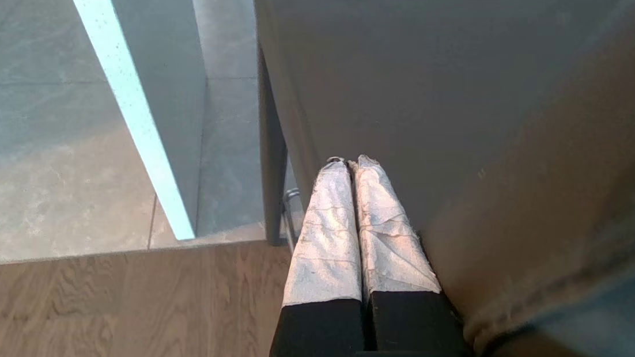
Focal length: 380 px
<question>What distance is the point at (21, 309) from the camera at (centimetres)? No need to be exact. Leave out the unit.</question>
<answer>72</answer>
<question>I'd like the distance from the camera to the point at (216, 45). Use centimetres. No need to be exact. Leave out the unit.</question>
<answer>137</answer>
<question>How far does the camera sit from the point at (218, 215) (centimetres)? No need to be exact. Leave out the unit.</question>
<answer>90</answer>
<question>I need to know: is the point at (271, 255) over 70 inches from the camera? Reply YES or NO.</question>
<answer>NO.</answer>
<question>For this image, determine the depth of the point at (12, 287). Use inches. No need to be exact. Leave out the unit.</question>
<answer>29</answer>
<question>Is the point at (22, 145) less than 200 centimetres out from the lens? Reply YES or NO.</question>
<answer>YES.</answer>
